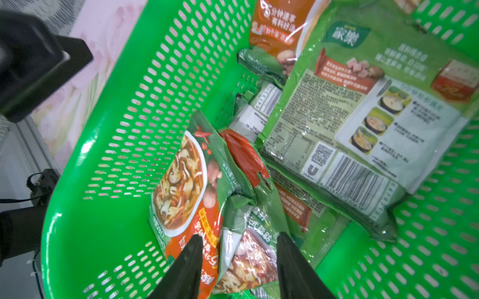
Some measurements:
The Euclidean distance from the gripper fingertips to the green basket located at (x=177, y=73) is 0.147 meters.
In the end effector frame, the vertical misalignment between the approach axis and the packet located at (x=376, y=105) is 0.057 meters up.
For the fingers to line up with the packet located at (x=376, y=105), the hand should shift 0.106 meters right.
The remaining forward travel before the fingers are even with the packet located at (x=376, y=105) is 0.066 meters.
